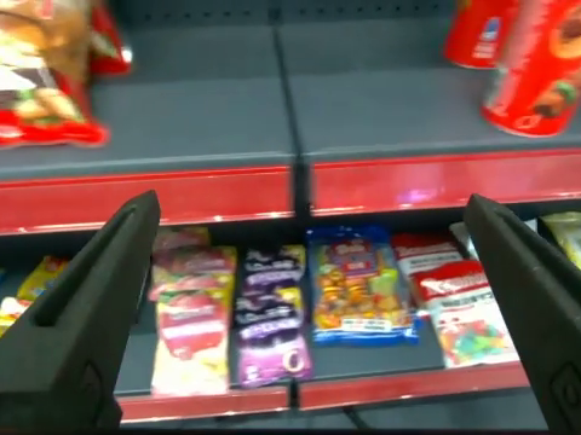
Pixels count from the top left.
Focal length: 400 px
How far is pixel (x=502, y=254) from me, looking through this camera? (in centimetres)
10.5
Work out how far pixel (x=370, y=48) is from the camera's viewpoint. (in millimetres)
448
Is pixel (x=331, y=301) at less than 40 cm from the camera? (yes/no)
No.
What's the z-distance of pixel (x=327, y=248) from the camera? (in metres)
0.719
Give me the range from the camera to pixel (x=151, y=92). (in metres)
0.379
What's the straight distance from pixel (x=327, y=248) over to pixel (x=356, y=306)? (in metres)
0.123
